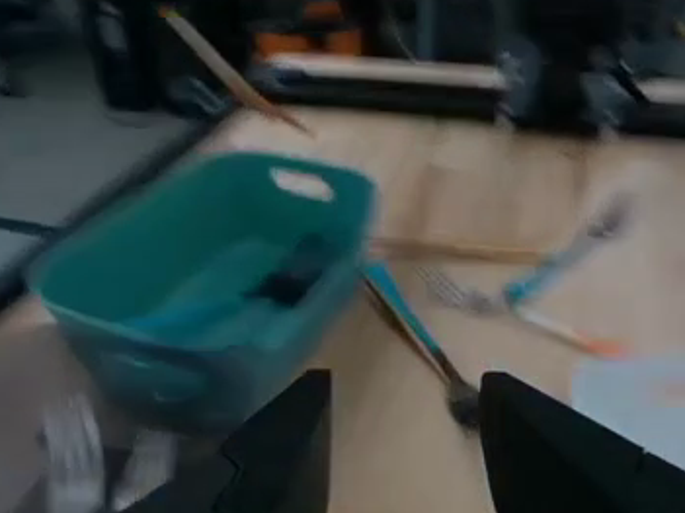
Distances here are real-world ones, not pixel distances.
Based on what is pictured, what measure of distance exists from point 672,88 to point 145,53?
2.698 meters

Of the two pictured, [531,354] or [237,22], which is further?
[237,22]

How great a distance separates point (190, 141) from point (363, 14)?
93.56 inches

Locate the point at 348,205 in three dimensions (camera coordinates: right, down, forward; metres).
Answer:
(0.004, -0.035, 0.449)

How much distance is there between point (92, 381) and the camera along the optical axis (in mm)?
378

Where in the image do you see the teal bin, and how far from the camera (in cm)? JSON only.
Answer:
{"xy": [207, 291], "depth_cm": 46.0}

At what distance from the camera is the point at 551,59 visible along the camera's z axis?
0.665 meters

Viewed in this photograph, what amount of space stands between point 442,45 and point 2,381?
3.030m

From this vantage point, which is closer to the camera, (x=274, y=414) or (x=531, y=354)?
(x=274, y=414)

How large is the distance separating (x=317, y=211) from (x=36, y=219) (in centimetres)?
216.0

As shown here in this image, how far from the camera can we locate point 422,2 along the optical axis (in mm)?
3038

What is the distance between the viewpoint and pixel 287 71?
0.828 metres

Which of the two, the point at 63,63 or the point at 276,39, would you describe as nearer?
the point at 276,39

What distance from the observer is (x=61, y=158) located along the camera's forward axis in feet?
9.048

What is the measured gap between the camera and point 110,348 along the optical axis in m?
0.318

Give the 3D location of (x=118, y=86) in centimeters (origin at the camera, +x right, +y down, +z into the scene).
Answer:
(-108.8, -82.0, 314.0)

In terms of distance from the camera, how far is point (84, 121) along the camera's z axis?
308.5cm

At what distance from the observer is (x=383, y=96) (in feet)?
2.484
